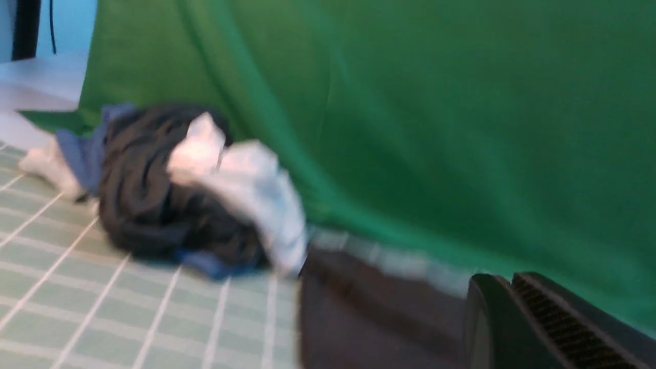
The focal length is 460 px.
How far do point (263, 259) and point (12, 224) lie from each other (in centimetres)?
23.1

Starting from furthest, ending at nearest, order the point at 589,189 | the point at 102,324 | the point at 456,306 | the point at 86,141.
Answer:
the point at 589,189 → the point at 456,306 → the point at 86,141 → the point at 102,324

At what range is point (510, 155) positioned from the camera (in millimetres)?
640

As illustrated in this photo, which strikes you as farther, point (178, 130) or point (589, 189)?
point (589, 189)

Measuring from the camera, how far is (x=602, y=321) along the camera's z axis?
0.308 feet

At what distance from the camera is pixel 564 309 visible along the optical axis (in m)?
0.097

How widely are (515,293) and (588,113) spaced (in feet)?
1.980

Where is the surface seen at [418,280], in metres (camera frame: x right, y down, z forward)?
(0.112, 0.115, 0.588)

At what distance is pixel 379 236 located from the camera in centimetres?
64.5

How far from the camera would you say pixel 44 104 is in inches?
26.77

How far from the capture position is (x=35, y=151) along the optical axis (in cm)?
46.9

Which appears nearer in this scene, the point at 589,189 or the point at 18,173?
the point at 18,173

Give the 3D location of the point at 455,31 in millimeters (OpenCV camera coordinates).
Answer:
(157, -200, 584)

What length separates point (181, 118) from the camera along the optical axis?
1.595 feet

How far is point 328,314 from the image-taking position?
0.458 meters

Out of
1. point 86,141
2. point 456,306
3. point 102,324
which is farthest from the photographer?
point 456,306

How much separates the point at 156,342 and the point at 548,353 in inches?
12.79

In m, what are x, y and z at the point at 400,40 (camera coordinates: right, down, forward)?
(0.088, -0.191, 0.591)

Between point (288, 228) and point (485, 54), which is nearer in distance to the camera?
point (288, 228)

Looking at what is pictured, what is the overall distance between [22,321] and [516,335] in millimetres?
345

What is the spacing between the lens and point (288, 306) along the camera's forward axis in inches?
17.71

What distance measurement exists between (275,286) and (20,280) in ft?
0.710

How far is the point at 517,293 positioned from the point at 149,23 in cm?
56.4
